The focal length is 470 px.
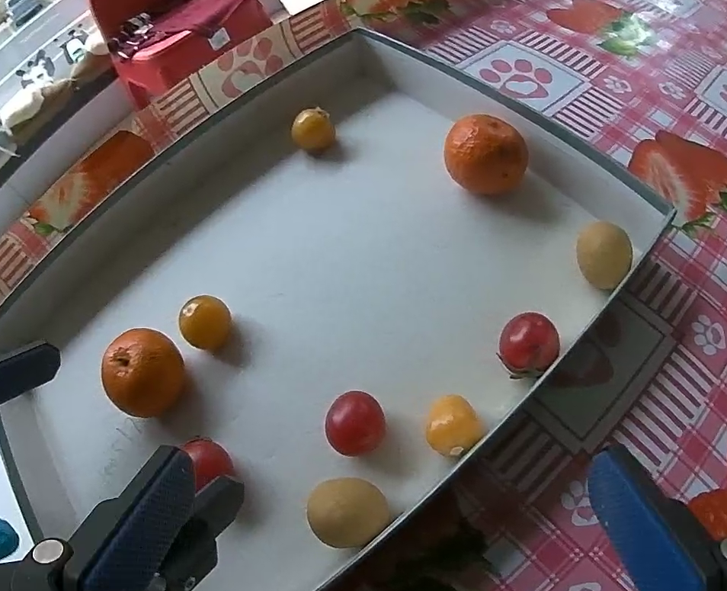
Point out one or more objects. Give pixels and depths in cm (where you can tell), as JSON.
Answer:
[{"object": "white tray", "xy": [646, 242]}, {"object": "tan fruit", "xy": [347, 511], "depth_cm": 13.8}]

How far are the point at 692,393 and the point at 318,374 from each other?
6.14 inches

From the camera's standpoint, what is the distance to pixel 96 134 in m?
1.21

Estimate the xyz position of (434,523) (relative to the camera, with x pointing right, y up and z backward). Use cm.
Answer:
(2.5, -8.2, -15.4)

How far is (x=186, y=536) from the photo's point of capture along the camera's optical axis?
0.349 feet

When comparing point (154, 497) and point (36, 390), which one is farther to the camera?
point (36, 390)

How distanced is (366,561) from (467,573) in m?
0.04

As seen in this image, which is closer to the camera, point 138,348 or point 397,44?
point 138,348

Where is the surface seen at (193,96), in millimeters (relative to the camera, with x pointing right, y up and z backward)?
(-105, 122, -257)

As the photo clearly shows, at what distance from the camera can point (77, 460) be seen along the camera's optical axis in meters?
0.18

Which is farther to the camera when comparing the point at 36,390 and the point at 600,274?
the point at 36,390

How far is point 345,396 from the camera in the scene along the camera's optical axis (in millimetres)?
164

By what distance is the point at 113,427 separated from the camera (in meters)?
0.19

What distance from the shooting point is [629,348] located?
0.17 meters

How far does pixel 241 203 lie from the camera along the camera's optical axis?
238 mm

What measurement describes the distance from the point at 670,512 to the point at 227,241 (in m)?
0.21

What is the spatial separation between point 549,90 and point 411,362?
19.2cm

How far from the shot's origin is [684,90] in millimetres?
237
